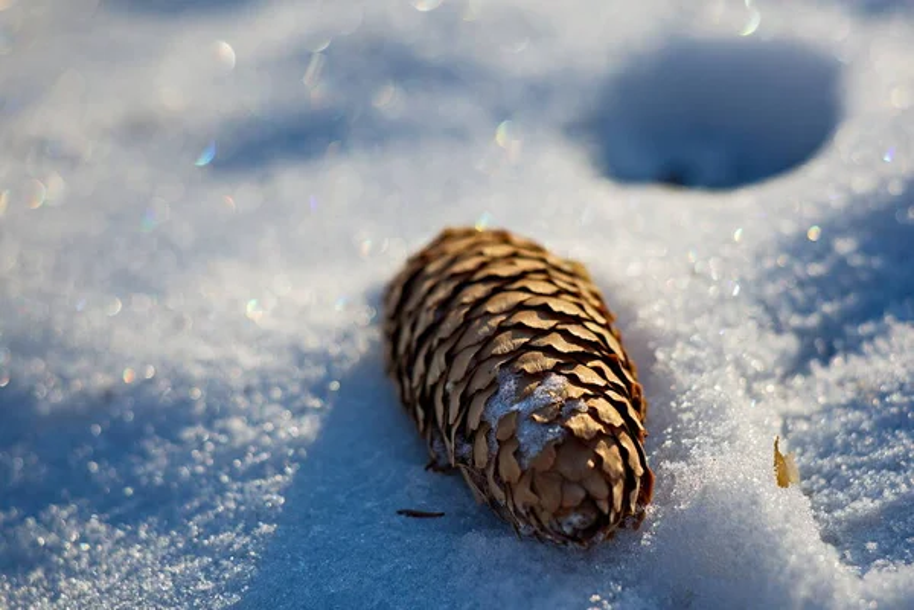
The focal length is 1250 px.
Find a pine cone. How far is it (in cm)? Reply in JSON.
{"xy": [521, 385], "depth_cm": 25.4}
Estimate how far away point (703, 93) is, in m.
0.370
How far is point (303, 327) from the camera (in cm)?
31.4
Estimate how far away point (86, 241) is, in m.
0.351
